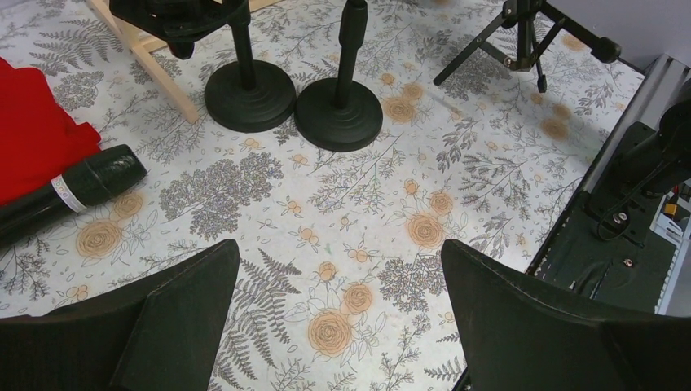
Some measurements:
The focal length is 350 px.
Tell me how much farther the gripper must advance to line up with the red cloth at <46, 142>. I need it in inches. approx. 6.7 in
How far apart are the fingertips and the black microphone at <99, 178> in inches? approx. 11.2 in
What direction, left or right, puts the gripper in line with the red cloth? left
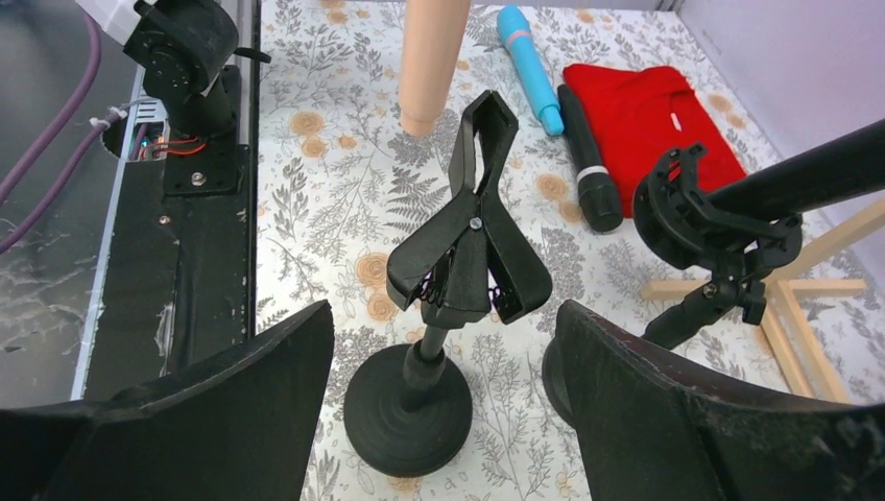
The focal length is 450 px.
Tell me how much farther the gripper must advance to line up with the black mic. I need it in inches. approx. 11.5 in
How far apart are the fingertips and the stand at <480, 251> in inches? approx. 1.0 in
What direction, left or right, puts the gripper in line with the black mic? right
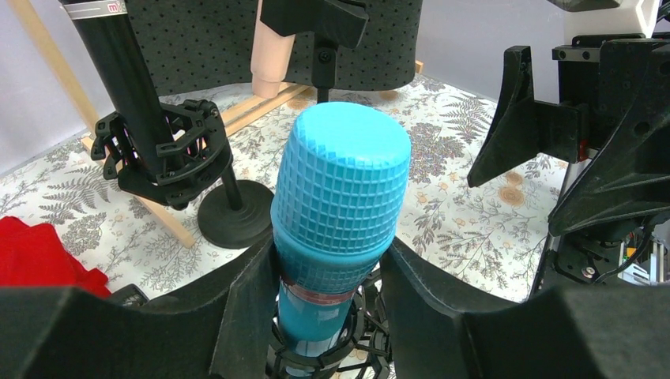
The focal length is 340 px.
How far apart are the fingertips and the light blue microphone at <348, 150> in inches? approx. 2.8 in
